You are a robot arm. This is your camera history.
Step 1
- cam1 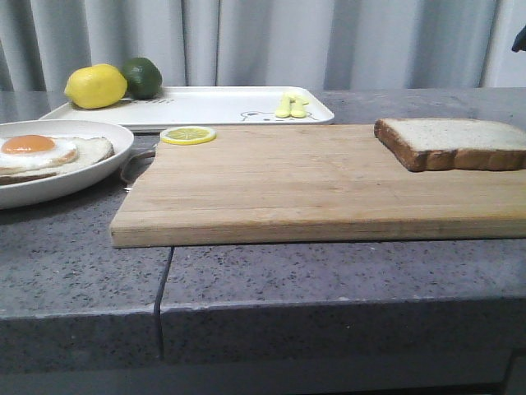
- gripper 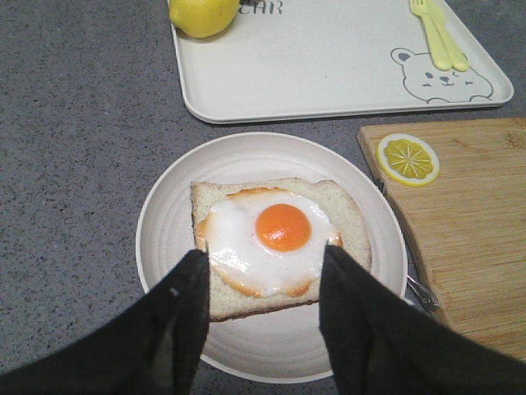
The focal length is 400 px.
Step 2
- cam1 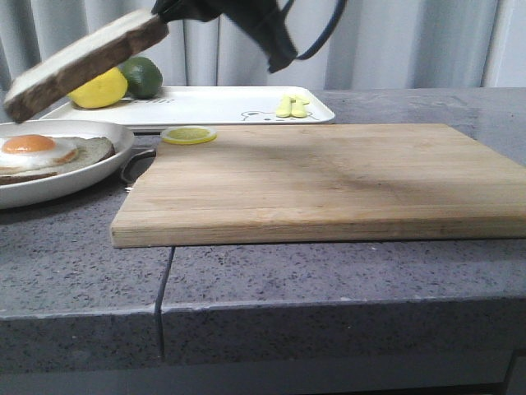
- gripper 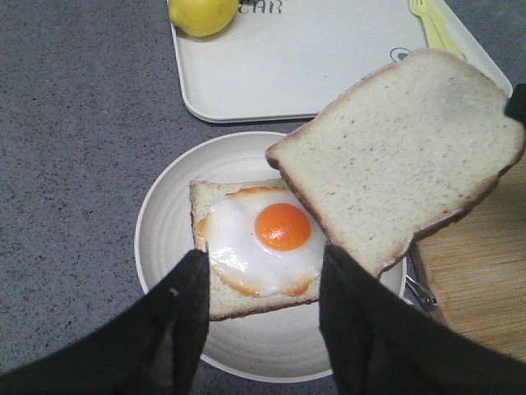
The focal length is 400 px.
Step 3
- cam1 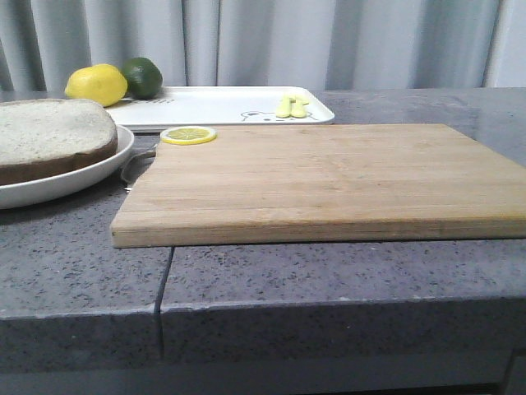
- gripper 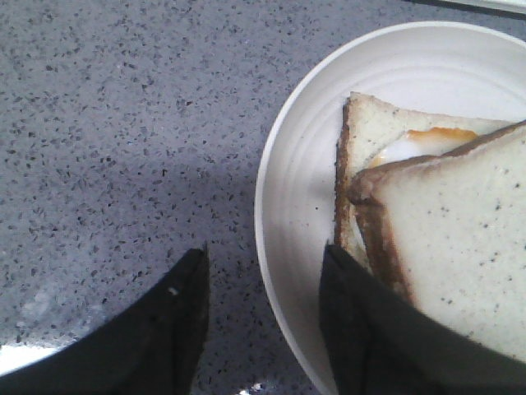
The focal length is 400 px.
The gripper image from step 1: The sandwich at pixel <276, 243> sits 293 millimetres from the camera.
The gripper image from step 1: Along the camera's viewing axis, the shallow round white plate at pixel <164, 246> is 300 millimetres out.
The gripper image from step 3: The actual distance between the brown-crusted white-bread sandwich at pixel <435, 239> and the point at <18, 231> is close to 167 millimetres.
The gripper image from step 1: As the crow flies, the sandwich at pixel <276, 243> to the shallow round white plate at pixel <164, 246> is 83 millimetres.
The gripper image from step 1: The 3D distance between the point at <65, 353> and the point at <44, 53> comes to 419 millimetres.
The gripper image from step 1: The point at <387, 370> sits 73 millimetres from the camera.
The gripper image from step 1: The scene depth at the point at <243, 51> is 450 millimetres.
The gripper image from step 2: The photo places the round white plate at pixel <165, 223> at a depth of 308 millimetres.
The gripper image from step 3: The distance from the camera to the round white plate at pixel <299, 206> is 190 millimetres.
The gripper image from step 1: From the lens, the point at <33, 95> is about 374 millimetres away.
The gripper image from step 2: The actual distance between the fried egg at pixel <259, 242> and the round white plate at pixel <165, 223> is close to 74 millimetres.
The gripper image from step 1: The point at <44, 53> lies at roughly 408 millimetres from the camera.
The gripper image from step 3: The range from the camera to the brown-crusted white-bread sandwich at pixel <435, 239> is 143 millimetres.
